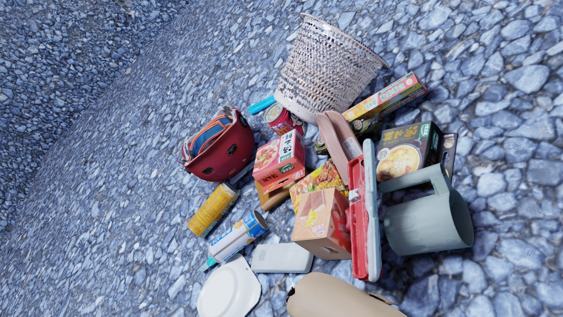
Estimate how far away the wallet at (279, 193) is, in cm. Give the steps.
Opposite edges: (254, 181), (298, 181)
Physical size ≈ 10.1 cm
Apparent size = 298 - 254 = 44 px
Focal length ≈ 400 px
Distance from the camera = focal length * physical size / apparent size = 400 * 10.1 / 44 = 91.8 cm
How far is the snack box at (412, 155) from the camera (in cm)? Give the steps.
Opposite edges: (376, 151), (455, 151)
Physical size ≈ 13.9 cm
Apparent size = 455 - 376 = 79 px
Distance from the camera = focal length * physical size / apparent size = 400 * 13.9 / 79 = 70.4 cm
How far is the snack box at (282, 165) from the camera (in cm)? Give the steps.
Opposite edges: (252, 175), (305, 147)
Physical size ≈ 13.4 cm
Apparent size = sqrt((305 - 252)^2 + (175 - 147)^2) = 60 px
Distance from the camera = focal length * physical size / apparent size = 400 * 13.4 / 60 = 89.3 cm
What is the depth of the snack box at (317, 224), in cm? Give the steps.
Opposite edges: (324, 189), (323, 260)
Physical size ≈ 12.6 cm
Apparent size = sqrt((324 - 323)^2 + (260 - 189)^2) = 71 px
Distance from the camera = focal length * physical size / apparent size = 400 * 12.6 / 71 = 71.0 cm
